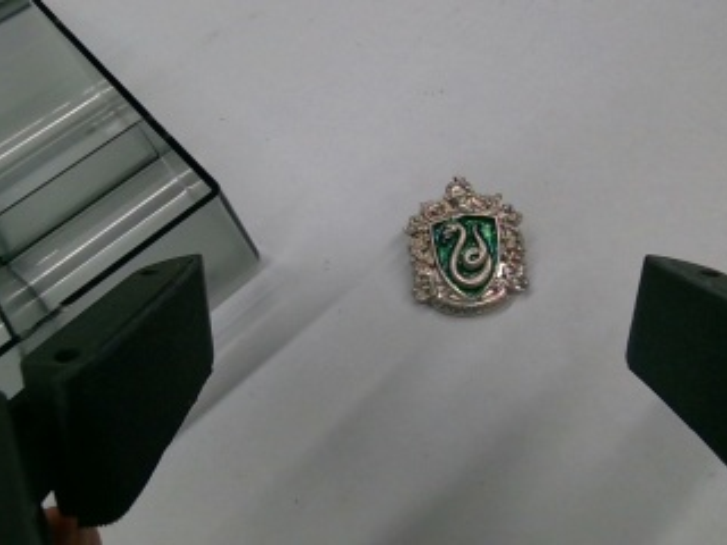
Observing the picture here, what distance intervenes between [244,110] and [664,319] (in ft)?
0.53

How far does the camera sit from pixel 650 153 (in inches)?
6.15

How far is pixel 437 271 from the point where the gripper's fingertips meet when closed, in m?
0.03

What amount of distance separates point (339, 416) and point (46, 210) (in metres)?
0.11

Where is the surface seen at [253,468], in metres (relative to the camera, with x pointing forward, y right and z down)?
(0.130, -0.029, 0.051)

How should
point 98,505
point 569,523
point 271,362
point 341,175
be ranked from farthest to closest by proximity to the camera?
1. point 341,175
2. point 271,362
3. point 569,523
4. point 98,505

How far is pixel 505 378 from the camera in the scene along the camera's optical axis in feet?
0.43

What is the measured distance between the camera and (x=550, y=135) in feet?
0.54

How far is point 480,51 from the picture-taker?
7.37 inches

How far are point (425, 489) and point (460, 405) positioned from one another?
0.02 metres

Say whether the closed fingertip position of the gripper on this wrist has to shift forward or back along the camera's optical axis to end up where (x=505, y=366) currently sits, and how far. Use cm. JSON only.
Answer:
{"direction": "forward", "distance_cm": 1.9}

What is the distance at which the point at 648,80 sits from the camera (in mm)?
170

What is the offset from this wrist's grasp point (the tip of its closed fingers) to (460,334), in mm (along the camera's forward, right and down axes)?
(25, 13, 10)

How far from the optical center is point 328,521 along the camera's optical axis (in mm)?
122

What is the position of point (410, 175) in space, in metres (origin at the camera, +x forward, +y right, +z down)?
(0.165, 0.016, -0.032)

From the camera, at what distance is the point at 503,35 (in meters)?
0.19

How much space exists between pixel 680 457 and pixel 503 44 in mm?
153

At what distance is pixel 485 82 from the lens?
0.590ft

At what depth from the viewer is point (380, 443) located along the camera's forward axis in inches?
5.04

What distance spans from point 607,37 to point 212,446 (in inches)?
7.73

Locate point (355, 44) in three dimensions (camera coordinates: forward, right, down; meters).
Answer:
(0.198, -0.003, -0.092)

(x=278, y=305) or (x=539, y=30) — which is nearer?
(x=278, y=305)

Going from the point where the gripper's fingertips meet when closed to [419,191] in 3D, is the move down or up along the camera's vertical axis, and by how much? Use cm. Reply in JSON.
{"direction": "up", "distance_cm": 3.4}

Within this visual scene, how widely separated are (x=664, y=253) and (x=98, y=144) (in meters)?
0.20

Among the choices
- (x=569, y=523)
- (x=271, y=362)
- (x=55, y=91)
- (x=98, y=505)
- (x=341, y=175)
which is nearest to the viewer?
(x=98, y=505)

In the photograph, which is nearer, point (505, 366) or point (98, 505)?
point (98, 505)
